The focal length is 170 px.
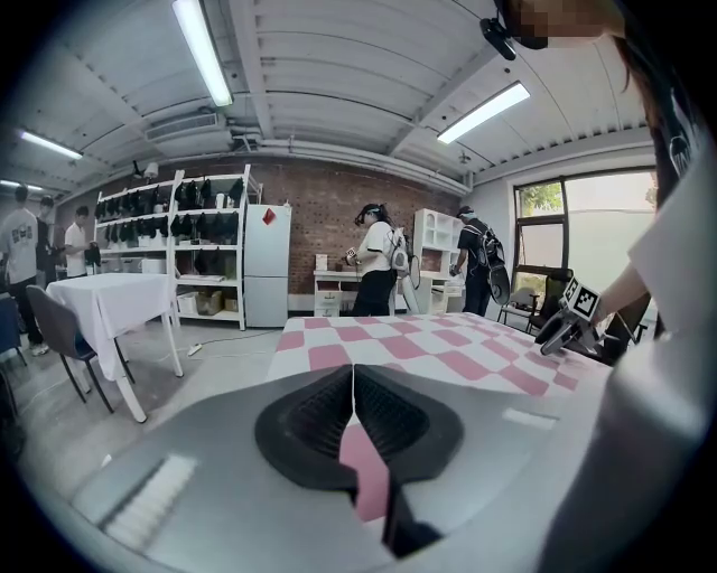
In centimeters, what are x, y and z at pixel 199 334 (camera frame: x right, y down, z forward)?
(-176.3, 60.9, 151.8)

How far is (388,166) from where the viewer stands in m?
2.37

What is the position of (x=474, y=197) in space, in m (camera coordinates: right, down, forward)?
(2.531, -1.751, 2.833)

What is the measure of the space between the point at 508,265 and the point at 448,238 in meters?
1.17

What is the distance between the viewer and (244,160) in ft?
6.67

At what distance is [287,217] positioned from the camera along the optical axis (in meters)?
1.82

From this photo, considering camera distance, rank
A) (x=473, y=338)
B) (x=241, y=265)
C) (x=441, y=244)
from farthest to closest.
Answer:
(x=441, y=244), (x=241, y=265), (x=473, y=338)

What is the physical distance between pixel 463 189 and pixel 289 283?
3.64 metres

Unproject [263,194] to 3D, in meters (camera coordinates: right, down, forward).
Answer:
(-1.331, -1.327, 2.215)

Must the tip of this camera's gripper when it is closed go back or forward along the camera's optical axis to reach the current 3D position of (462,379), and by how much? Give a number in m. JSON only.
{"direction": "forward", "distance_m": 0.089}

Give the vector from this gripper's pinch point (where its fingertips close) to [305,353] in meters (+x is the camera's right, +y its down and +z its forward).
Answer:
(-0.090, 0.072, 0.167)

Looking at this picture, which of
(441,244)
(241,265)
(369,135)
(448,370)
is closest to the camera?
(448,370)

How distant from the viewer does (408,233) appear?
2.92m

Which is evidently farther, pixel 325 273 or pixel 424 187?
pixel 424 187

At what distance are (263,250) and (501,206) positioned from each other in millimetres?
3880

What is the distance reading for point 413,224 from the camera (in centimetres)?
292.1

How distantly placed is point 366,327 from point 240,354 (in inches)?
62.04

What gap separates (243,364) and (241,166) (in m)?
2.76

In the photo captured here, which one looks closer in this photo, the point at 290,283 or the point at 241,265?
the point at 241,265

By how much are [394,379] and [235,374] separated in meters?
1.56

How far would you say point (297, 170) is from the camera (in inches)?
89.82

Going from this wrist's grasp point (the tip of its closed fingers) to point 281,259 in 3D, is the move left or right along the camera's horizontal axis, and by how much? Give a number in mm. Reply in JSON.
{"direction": "left", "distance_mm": 824}

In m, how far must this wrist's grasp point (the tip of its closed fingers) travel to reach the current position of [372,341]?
0.23

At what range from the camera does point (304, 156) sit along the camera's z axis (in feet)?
7.01

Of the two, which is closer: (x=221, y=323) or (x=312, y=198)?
(x=221, y=323)

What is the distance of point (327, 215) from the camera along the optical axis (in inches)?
98.95

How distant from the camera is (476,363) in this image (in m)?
0.24
